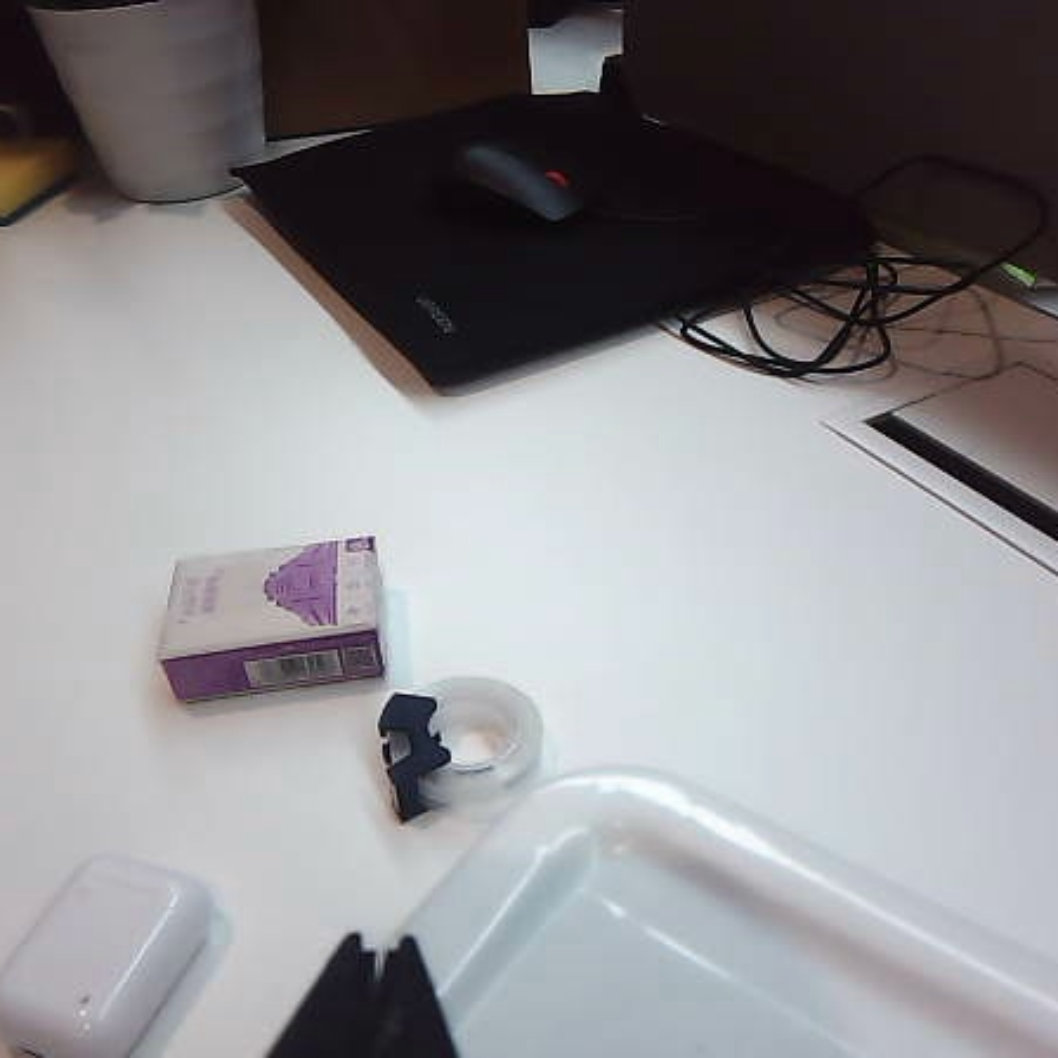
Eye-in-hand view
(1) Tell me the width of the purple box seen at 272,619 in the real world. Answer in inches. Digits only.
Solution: 3.0
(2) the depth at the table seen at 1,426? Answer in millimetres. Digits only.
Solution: 543
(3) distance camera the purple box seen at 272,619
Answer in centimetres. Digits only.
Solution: 36.3
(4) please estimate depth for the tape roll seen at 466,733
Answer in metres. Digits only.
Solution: 0.340
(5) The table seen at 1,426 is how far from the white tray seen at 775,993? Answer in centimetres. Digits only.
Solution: 45.5
